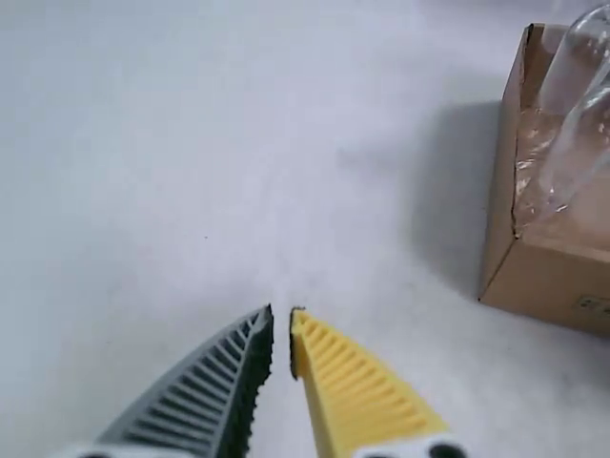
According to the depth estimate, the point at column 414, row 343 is 18.0 centimetres from the camera.
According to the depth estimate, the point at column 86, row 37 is 31.1 centimetres from the camera.
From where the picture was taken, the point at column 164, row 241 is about 21.2 centimetres away.
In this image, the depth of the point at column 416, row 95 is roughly 26.6 centimetres.
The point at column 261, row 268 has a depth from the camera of 20.2 centimetres.
